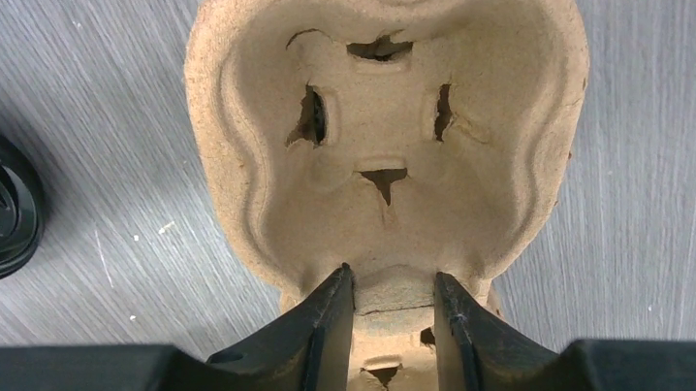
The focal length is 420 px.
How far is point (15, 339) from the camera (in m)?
0.245
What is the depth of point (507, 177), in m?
0.130
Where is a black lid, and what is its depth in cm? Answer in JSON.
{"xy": [14, 185], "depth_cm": 19.7}
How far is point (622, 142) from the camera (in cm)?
25.4
